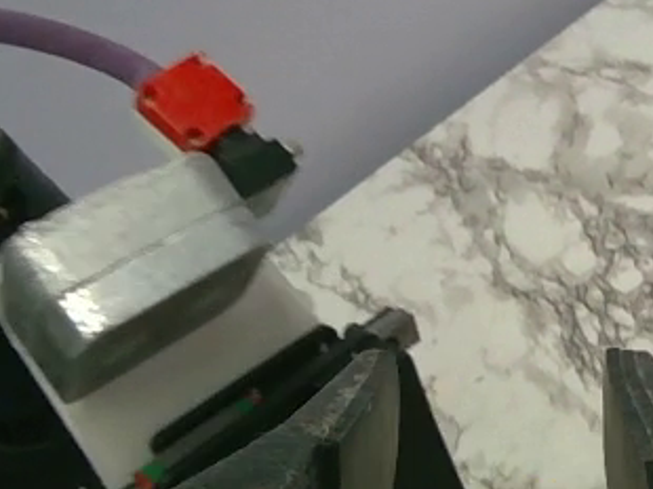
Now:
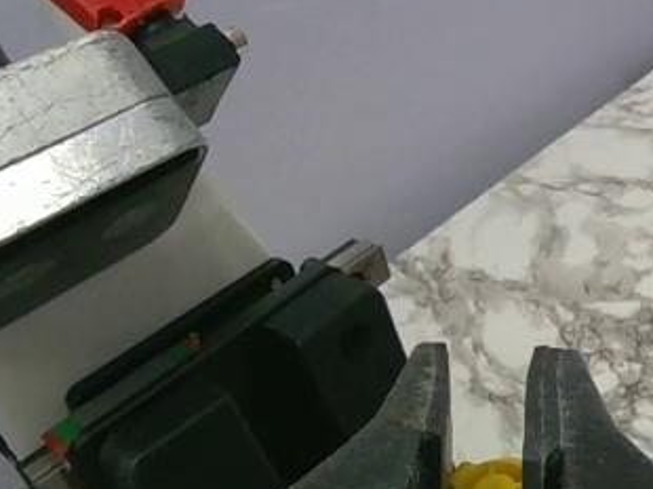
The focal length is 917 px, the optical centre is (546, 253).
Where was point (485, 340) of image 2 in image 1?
[507, 233]
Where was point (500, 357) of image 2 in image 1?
[522, 251]
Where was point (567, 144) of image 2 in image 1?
[589, 25]
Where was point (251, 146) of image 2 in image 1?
[262, 28]
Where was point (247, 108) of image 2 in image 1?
out of view
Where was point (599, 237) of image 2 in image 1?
[622, 127]
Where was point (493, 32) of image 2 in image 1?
out of view
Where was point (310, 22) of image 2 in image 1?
out of view
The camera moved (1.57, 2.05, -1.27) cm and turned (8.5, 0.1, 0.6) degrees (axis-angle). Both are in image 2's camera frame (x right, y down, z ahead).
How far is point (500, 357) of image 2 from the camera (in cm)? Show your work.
Match in image 1: (522, 251)
Lens distortion: small
With the camera's turn undone = (522, 251) rotated by (-8.5, -0.1, -0.6) degrees = (521, 388)
Parallax in y = 388 − 357 = 31 px
Pixels from centre = 388 − 253 = 135 px
Depth = (focal length × move down − pixels from centre × move ahead) / parallax = (917 × 2.05 − 135 × (-1.27)) / 31 = (1879.85 − (-171.45)) / 31 = 2051.3 / 31 = 66.2 cm
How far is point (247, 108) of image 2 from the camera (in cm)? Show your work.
Match in image 1: out of view, so can't triangulate
Depth by eye ≈ 75.7 cm
